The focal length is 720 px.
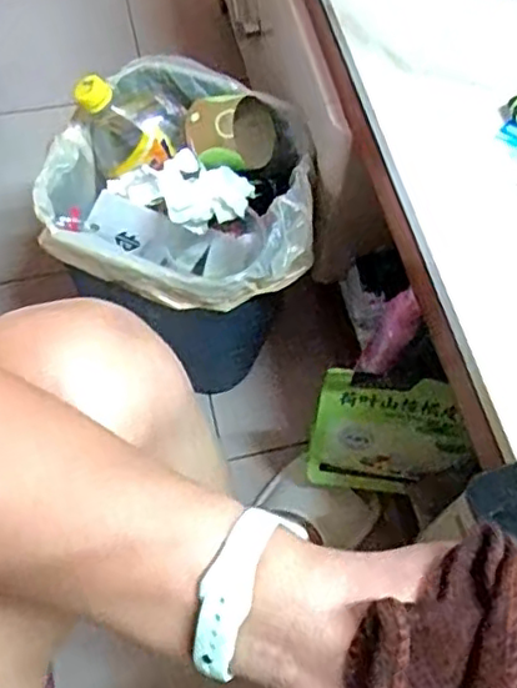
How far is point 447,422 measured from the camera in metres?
0.645

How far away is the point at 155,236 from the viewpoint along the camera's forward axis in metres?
0.692

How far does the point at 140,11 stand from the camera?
1.417m

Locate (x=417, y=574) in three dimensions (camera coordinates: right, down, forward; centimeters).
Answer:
(6.0, 8.6, 27.6)

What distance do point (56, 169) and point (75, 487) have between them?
17.66 inches

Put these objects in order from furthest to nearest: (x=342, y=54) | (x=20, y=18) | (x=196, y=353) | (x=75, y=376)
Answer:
(x=20, y=18) > (x=196, y=353) > (x=342, y=54) > (x=75, y=376)

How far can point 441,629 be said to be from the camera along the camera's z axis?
253 millimetres

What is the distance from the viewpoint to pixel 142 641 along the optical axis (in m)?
0.298

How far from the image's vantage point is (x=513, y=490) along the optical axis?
404mm

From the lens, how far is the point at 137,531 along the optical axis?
0.945ft

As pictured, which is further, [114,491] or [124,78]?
[124,78]

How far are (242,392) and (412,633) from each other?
634 millimetres

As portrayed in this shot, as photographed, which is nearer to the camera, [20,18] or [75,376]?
[75,376]

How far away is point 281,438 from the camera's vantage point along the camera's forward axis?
0.874m

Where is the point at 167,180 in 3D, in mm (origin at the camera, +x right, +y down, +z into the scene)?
(-87, -157, 683)

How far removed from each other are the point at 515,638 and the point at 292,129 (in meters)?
0.549

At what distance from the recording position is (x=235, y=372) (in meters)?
0.875

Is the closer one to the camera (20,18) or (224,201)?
(224,201)

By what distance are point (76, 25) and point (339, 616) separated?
123.7cm

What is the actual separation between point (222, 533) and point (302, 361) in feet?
1.866

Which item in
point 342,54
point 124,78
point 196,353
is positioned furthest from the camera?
point 196,353

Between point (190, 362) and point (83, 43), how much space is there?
0.750 m

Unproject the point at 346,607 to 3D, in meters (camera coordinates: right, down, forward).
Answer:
(0.032, 0.096, 0.270)
